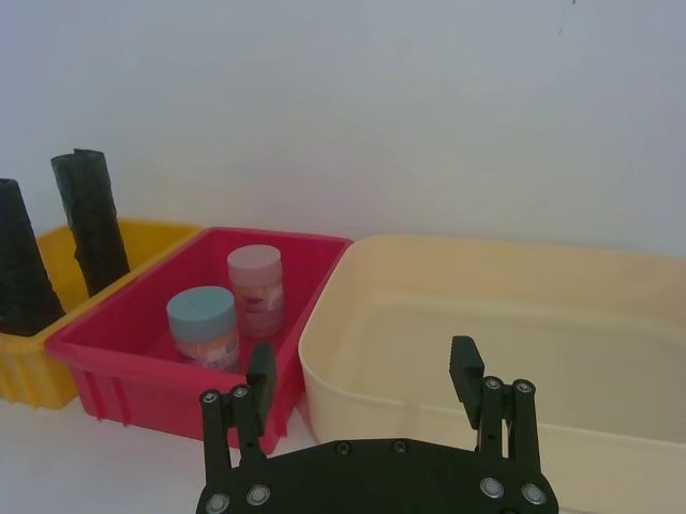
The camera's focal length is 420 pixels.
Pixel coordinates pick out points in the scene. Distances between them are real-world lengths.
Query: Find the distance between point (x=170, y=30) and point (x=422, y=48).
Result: roughly 11.4 in
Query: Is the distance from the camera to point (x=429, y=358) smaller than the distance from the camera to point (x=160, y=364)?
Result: no
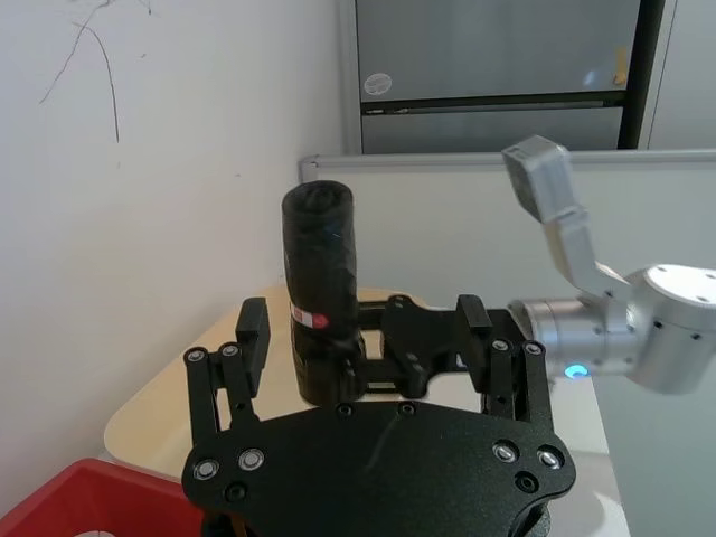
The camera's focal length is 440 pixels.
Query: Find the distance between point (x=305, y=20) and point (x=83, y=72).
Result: roughly 22.5 in
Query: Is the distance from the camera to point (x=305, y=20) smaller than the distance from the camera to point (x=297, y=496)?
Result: no
